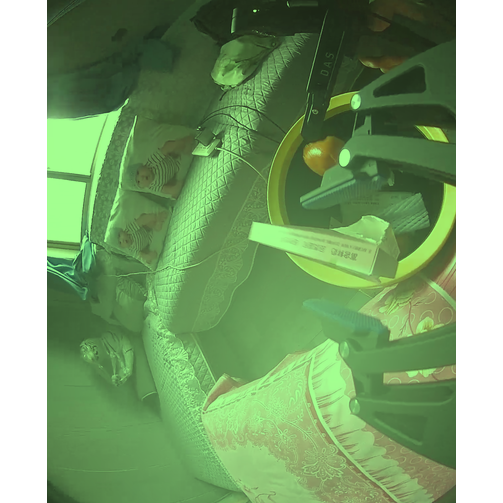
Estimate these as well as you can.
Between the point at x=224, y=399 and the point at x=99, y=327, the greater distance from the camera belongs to the point at x=99, y=327.
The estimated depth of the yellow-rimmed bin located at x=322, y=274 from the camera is 227mm.
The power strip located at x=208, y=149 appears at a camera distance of 666mm.
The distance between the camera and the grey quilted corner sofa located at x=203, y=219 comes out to 672mm.
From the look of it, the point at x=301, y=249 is 126mm from the camera.
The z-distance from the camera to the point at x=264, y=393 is 272mm.
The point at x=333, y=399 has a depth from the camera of 163mm.
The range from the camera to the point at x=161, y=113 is 825mm.
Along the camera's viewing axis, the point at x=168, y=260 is 929mm out.
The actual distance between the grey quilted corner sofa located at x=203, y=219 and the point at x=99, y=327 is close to 1632mm.
